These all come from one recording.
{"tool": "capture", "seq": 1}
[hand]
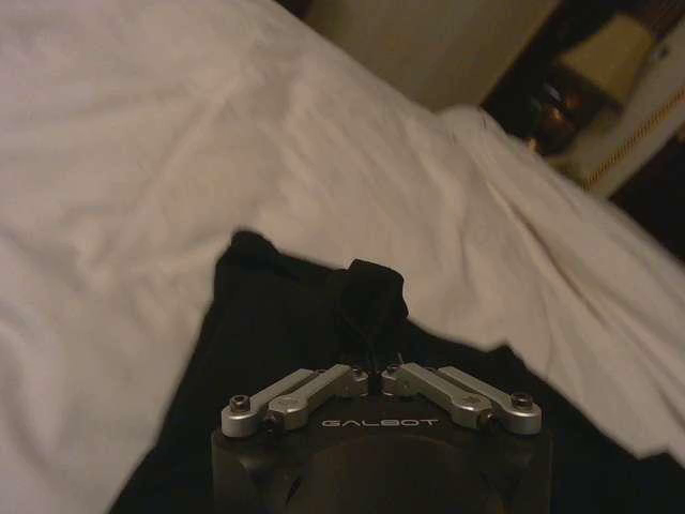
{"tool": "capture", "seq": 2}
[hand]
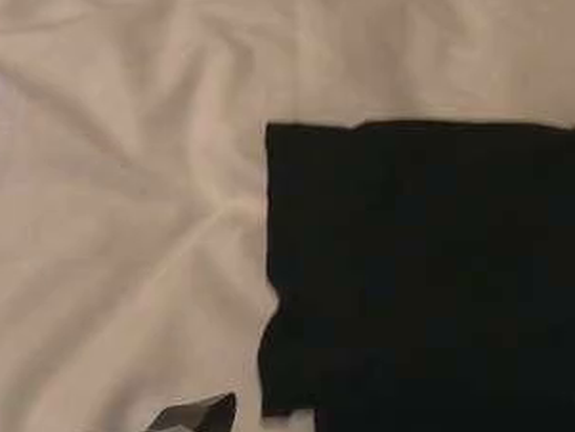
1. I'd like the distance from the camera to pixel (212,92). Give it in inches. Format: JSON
{"answer_in": 15.3}
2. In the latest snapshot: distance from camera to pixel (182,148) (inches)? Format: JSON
{"answer_in": 14.5}
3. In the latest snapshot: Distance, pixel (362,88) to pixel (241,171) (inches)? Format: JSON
{"answer_in": 3.2}
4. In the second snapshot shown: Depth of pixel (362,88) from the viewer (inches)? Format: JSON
{"answer_in": 15.2}
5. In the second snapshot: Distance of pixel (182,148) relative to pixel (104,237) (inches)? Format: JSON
{"answer_in": 2.4}
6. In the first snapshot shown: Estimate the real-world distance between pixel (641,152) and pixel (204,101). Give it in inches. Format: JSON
{"answer_in": 84.1}
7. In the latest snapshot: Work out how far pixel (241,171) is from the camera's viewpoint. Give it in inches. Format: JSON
{"answer_in": 14.0}
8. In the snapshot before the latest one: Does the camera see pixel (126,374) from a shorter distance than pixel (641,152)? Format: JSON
{"answer": true}
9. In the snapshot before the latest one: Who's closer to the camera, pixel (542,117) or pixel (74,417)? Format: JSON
{"answer": "pixel (74,417)"}
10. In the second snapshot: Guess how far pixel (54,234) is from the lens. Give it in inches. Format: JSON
{"answer_in": 13.2}
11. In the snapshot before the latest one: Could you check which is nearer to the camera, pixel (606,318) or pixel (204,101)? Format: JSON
{"answer": "pixel (204,101)"}
